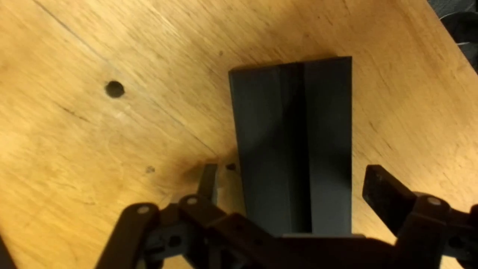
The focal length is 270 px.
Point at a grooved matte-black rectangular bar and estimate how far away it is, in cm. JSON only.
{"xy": [327, 74], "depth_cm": 13.7}
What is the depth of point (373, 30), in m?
0.149
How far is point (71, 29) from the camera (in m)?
0.135
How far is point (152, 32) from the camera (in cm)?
14.0
